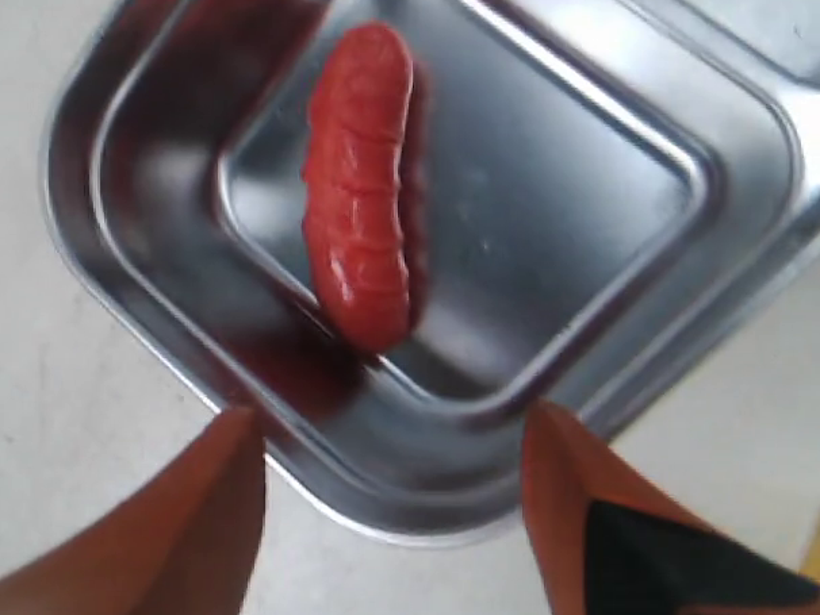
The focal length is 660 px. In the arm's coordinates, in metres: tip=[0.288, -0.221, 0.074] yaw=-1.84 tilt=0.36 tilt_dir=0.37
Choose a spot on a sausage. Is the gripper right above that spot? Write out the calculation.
Sausage: pixel (357, 110)
Where the gripper would land: (449, 366)
Error right in the image ≈ -0.021 m
Error up in the image ≈ 0.071 m
Image right, in the arm's axes = (cos(yaw), sin(yaw)) = (cos(-1.84), sin(-1.84)) = (-0.266, -0.964)
Image up, in the arm's axes = (-sin(yaw), cos(yaw)) = (0.964, -0.266)
Move = error right × image right + error up × image up = -0.021 × (-0.266, -0.964) + 0.071 × (0.964, -0.266) = (0.074, 0.001) m
Goal = tip + move = (0.288, -0.221) + (0.074, 0.001) = (0.362, -0.220) m
Length of the move = √(0.074² + 0.001²) = 0.074 m
Lined up (within 0.02 m)? 0.074 ≥ 0.02, so no
